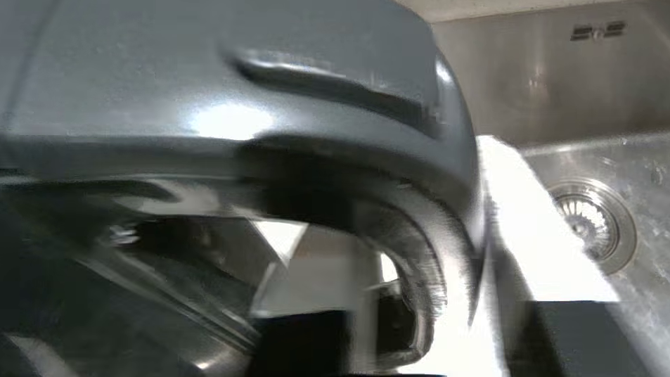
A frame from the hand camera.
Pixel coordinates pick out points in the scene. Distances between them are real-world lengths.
(1) Please determine how far apart pixel column 642, row 290 and pixel column 648, row 1 are.
Solution: 28.3 cm
(2) How far does the camera sit from pixel column 648, row 1?
Solution: 35.9 cm from the camera.
(3) Let me know the depth of pixel column 505, row 58.
Solution: Close to 40.4 cm.
